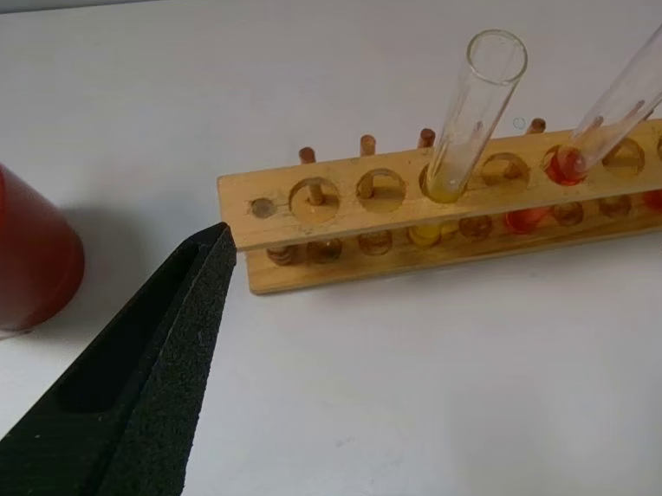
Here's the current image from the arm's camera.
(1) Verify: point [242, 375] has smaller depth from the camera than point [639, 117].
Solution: No
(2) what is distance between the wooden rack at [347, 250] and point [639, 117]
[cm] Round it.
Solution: 18
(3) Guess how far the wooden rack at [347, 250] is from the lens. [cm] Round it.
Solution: 33
